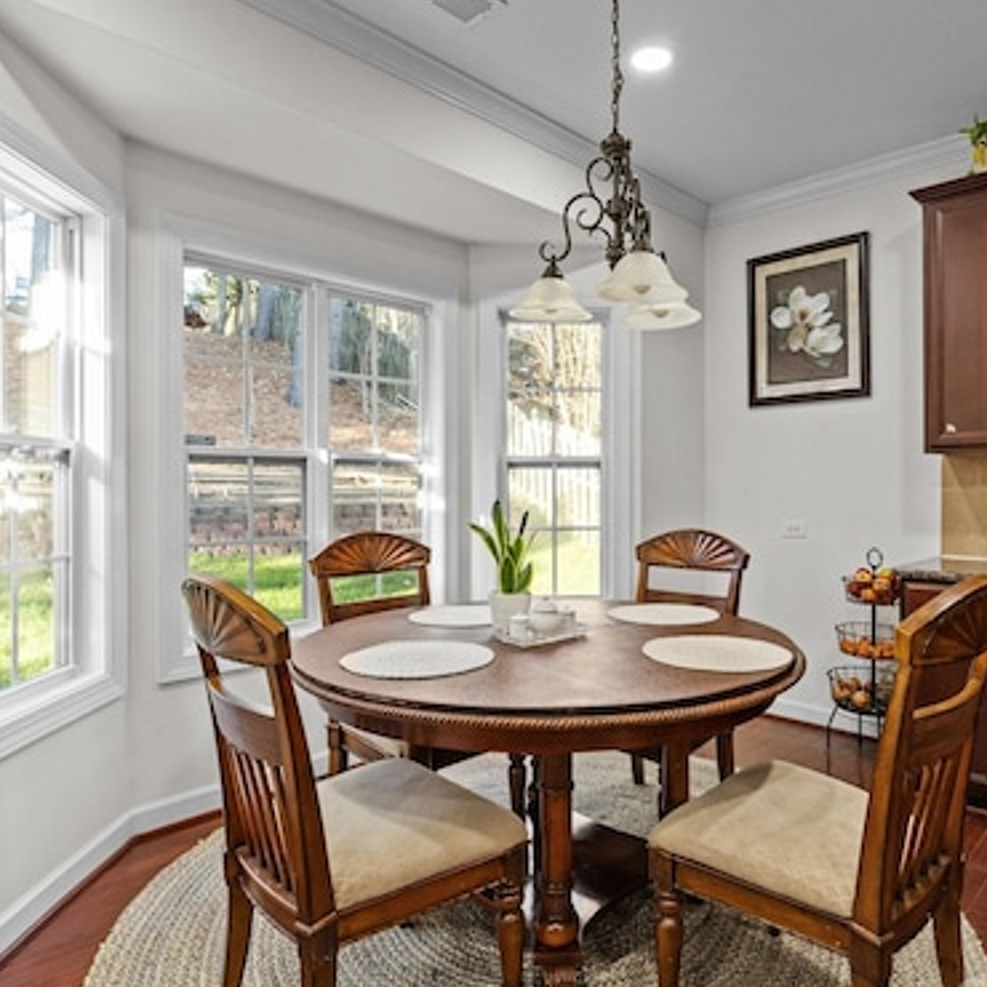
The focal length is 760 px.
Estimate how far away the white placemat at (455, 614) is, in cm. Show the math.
Endpoints: (408, 616), (491, 616)
Actual span ≈ 26.7 cm
Span in pixels = 491 - 408 = 83 px
Depth = focal length × actual span / span in pixels = 760 × 26.7 / 83 = 244.5 cm
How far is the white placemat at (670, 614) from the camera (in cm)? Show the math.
Endpoints: (607, 614), (720, 614)
Actual span ≈ 36.9 cm
Span in pixels = 720 - 607 = 113 px
Depth = focal length × actual span / span in pixels = 760 × 36.9 / 113 = 248.2 cm
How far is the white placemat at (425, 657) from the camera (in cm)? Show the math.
Endpoints: (340, 658), (494, 658)
Actual span ≈ 37.3 cm
Span in pixels = 494 - 340 = 154 px
Depth = focal length × actual span / span in pixels = 760 × 37.3 / 154 = 184.1 cm
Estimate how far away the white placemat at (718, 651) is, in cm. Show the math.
Endpoints: (642, 649), (793, 658)
Actual span ≈ 38.5 cm
Span in pixels = √((793 - 642)² + (658 - 649)²) = 151 px
Depth = focal length × actual span / span in pixels = 760 × 38.5 / 151 = 193.8 cm
